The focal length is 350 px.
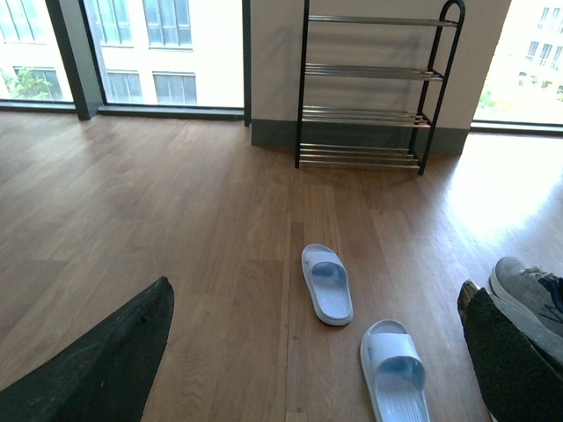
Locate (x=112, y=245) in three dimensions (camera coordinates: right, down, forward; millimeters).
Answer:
(-447, 80, 928)

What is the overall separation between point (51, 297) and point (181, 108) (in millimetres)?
1383

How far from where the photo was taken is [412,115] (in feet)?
4.657

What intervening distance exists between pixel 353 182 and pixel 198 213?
1.835 ft

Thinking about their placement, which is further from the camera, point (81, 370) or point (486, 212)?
point (486, 212)

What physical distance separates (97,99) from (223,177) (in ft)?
3.601

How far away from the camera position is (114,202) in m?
1.121

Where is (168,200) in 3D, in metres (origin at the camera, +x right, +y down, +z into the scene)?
(-0.365, -0.051, 1.141)

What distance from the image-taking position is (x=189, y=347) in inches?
26.32

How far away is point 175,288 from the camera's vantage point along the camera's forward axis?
31.29 inches

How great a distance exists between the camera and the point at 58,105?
1982 millimetres

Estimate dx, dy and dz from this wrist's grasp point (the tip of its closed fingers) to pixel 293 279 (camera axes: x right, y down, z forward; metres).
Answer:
(0.021, 0.128, 0.727)

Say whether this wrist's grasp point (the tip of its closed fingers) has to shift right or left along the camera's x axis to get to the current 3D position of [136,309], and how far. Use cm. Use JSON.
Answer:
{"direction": "left", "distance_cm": 4.3}

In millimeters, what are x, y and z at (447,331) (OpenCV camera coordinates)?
(340, 237, 710)

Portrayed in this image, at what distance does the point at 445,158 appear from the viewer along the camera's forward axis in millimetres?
1472

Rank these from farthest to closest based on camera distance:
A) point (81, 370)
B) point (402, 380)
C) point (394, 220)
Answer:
point (394, 220) > point (402, 380) > point (81, 370)

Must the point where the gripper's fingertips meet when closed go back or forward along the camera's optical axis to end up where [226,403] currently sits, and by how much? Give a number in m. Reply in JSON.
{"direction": "forward", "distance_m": 0.478}

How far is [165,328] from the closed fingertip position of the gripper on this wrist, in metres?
0.042

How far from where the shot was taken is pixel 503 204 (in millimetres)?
1155

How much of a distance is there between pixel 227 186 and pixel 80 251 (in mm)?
503

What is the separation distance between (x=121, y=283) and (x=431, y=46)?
1.295 meters

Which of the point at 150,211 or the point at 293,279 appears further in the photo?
the point at 150,211

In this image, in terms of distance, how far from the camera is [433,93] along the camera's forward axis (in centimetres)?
138.6

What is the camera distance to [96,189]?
3.926 ft

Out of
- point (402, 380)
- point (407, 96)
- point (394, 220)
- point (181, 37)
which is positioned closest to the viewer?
point (402, 380)

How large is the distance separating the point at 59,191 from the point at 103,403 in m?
1.335

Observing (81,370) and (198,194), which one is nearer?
(81,370)
